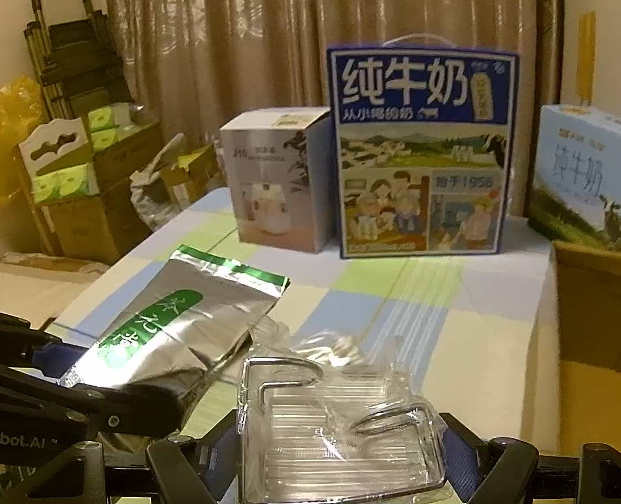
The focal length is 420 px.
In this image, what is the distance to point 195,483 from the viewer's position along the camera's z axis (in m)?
0.07

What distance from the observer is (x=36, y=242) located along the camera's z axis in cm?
141.5

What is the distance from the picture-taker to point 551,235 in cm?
57.2

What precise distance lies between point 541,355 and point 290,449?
0.758ft

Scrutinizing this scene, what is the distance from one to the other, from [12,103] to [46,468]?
1.70 meters

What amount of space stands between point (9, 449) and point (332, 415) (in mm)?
103

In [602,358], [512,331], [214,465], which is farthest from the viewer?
[512,331]

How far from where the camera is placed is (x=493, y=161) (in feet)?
1.61

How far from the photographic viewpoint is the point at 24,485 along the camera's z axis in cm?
5.9

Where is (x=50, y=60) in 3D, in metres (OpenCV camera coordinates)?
(-1.120, -0.871, 1.451)

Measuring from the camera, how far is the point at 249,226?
0.62 m

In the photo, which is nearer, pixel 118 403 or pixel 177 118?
pixel 118 403

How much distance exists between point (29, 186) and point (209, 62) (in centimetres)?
86.1

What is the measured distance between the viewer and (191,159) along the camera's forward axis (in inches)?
47.82

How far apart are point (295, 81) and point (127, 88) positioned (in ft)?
3.01

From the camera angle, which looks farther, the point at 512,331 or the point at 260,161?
the point at 260,161

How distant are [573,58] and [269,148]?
98.9 cm

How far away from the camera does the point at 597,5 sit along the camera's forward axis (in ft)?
2.17

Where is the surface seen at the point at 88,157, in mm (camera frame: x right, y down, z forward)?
(-673, -308, 1150)

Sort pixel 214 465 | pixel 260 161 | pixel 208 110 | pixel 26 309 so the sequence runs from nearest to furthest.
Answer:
pixel 214 465, pixel 260 161, pixel 26 309, pixel 208 110

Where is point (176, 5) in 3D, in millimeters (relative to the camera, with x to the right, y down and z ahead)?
(-583, -1079, 1538)

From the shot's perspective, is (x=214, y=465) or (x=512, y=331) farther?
(x=512, y=331)

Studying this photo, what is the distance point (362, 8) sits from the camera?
4.396 feet
